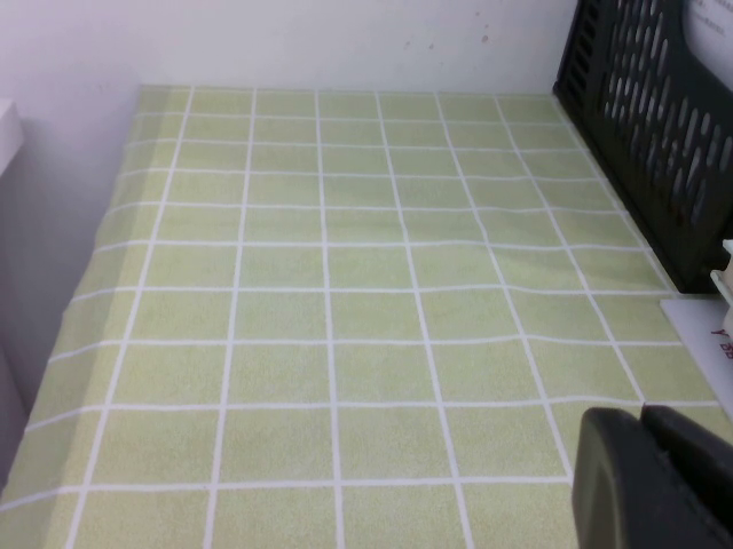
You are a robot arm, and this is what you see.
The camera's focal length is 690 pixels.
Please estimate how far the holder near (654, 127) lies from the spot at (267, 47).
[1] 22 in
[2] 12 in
2
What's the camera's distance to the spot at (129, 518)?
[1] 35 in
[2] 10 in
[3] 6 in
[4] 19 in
2
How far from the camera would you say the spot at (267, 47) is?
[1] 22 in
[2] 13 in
1
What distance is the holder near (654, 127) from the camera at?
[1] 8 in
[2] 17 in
2
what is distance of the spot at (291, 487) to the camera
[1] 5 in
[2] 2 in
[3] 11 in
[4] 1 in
3
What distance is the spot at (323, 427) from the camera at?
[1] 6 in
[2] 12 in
2
